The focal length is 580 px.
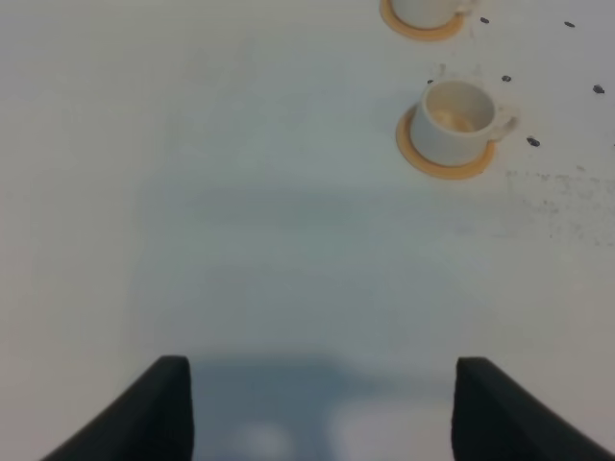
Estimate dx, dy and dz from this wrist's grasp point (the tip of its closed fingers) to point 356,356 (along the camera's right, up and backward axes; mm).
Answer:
(21, -40, -206)

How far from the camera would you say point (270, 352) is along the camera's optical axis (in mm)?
327

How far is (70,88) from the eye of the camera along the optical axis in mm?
421

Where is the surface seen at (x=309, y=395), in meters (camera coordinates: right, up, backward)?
(-0.002, -0.088, -0.316)

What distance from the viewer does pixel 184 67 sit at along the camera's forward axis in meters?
0.44

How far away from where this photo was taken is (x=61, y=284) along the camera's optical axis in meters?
0.34

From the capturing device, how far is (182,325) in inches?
13.02

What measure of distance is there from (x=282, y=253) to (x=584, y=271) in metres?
0.19

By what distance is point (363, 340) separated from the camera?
33.5cm

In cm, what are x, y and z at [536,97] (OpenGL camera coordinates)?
(17.4, 10.6, -45.8)

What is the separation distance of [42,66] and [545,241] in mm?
375

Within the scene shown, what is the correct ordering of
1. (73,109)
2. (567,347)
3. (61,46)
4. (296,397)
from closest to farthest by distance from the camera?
(296,397)
(567,347)
(73,109)
(61,46)

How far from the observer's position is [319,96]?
43.9 cm

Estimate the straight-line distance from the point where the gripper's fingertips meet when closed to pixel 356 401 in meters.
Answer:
0.20

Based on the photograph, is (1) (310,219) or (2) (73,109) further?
(2) (73,109)

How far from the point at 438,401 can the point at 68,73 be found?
34.1 cm

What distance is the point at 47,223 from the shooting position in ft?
1.18

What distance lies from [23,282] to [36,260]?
0.01 m

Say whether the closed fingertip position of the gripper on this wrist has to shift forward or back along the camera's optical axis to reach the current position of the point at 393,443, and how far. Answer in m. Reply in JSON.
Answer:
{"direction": "forward", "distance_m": 0.182}

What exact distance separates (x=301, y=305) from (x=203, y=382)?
0.07 metres

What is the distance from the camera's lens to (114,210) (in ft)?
1.21

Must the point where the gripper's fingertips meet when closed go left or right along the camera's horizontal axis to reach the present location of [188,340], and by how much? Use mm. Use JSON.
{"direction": "left", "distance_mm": 73}

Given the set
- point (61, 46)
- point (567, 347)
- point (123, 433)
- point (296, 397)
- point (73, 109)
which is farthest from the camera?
point (61, 46)

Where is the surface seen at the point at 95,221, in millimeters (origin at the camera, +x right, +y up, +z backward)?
(-135, 7, -363)

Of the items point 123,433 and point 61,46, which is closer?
point 123,433

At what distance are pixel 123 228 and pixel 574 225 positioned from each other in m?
0.29

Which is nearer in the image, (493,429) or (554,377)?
(493,429)
